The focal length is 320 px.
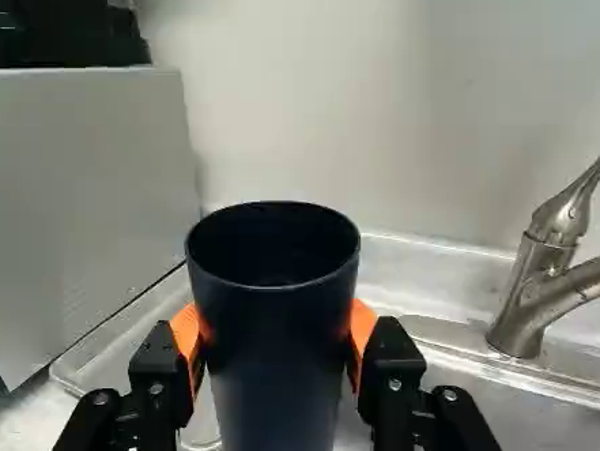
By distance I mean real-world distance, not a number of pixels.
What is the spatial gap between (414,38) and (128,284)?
48.3 centimetres

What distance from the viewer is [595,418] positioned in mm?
356

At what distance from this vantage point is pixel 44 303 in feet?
1.044

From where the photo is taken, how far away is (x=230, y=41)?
497 mm

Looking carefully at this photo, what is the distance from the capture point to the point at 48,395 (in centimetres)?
32.5

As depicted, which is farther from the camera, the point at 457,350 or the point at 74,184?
the point at 457,350

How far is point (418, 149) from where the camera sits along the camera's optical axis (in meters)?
0.467

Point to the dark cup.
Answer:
[274,371]

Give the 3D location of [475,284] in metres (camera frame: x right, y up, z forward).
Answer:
(0.248, -0.084, 0.481)

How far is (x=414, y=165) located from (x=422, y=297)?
19.9 centimetres

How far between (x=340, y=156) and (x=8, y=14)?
1.337ft

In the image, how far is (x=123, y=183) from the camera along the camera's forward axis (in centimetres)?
39.4

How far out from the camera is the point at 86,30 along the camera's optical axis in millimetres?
355

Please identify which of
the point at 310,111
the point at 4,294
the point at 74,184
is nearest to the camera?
the point at 4,294

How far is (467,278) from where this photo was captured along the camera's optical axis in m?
0.483

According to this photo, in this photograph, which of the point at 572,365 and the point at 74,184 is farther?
the point at 572,365

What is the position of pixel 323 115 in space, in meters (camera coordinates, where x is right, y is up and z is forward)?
(0.032, 0.161, 0.493)

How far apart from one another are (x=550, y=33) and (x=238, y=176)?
1.459ft
